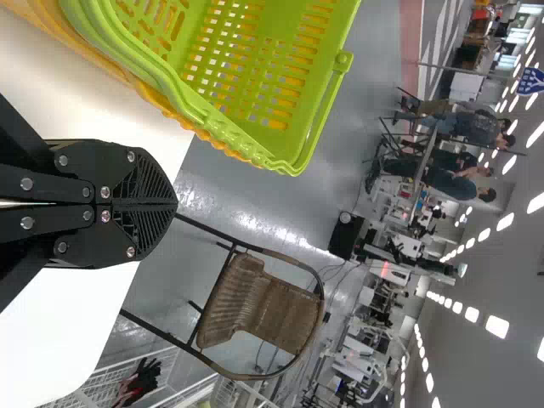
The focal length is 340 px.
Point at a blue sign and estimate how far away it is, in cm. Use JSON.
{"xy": [531, 81], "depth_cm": 495.9}
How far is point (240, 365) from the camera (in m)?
3.204
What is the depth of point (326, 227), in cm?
405.2
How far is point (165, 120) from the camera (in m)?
0.462
